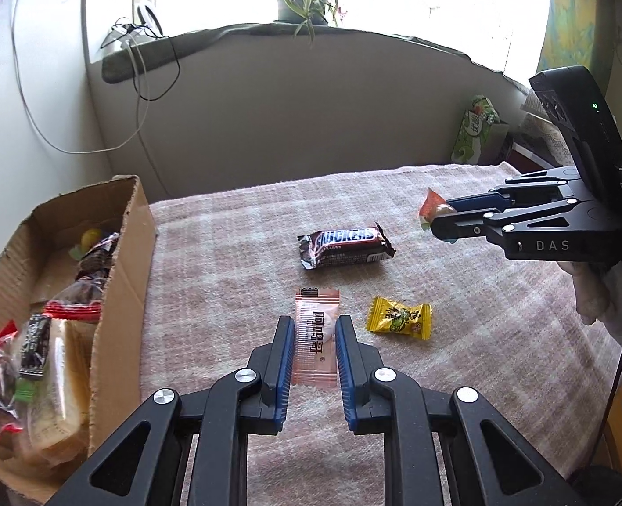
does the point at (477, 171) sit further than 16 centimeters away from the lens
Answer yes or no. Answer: yes
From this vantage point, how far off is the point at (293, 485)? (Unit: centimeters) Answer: 11.0 centimeters
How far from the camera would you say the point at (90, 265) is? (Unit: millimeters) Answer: 162 millimeters
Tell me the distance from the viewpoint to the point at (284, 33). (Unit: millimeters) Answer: 466 millimeters
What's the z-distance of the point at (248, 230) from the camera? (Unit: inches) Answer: 9.8 inches
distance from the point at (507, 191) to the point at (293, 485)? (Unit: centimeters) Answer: 25.4 centimeters
